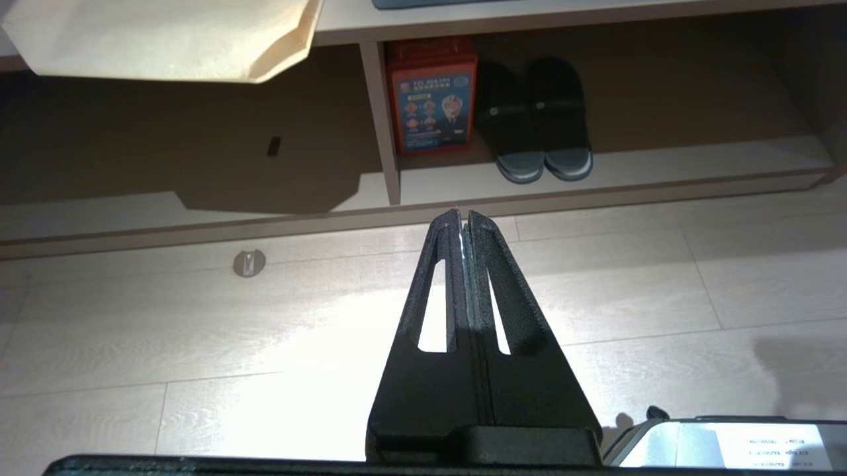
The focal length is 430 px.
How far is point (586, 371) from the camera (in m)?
0.696
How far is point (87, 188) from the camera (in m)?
0.783
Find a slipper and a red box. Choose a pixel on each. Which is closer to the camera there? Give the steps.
Slipper: pixel (504, 116), depth ≈ 78.2 cm
Red box: pixel (431, 67), depth ≈ 63.1 cm
Depths: 63.1 < 78.2
Answer: red box
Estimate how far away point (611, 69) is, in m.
0.876
